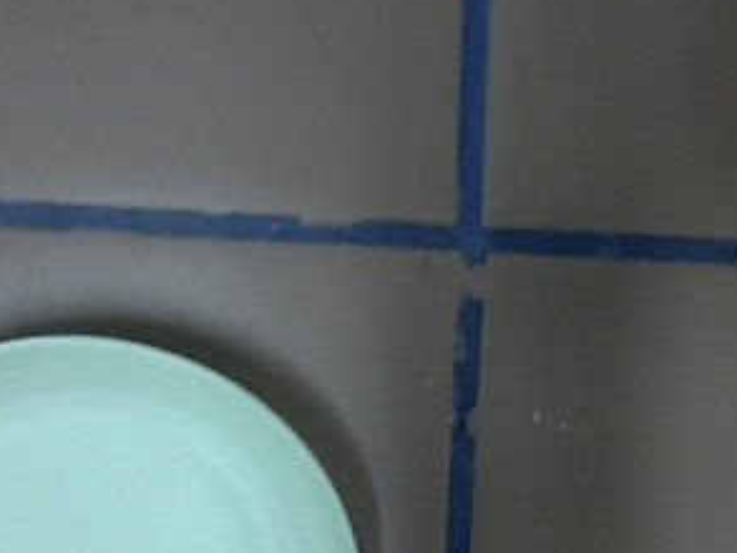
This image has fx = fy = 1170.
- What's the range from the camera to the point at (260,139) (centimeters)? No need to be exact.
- 43 cm
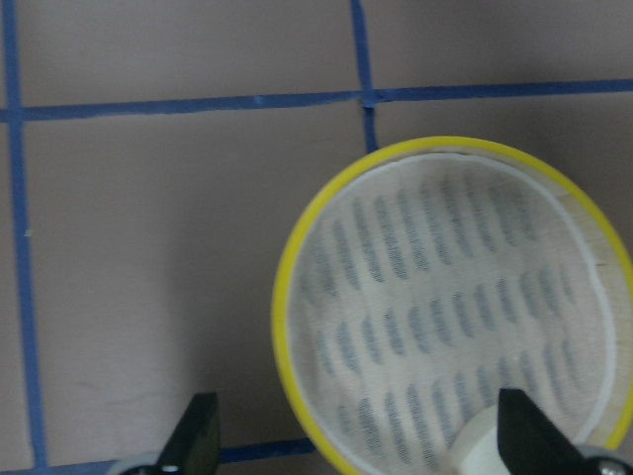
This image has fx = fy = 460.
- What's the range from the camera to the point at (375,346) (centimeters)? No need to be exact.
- 30 cm
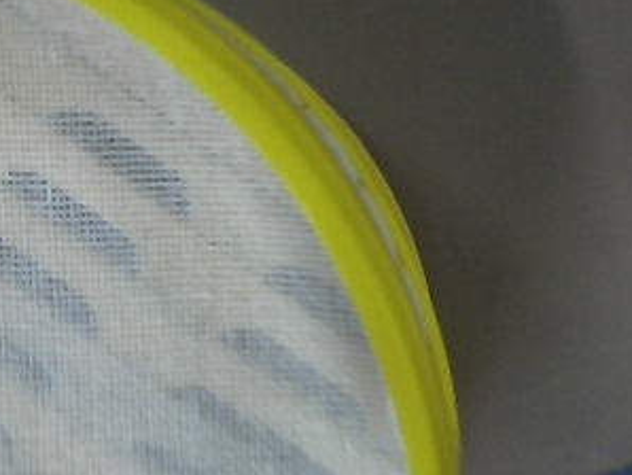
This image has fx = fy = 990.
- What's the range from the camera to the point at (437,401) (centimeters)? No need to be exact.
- 16 cm
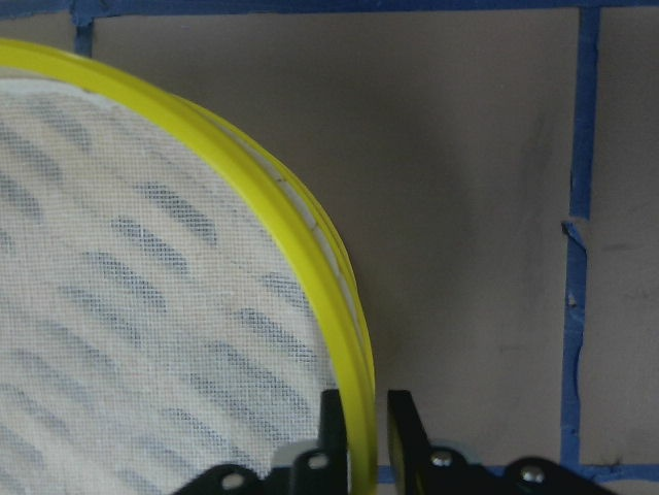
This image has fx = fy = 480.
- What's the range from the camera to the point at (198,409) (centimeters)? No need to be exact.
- 16 cm
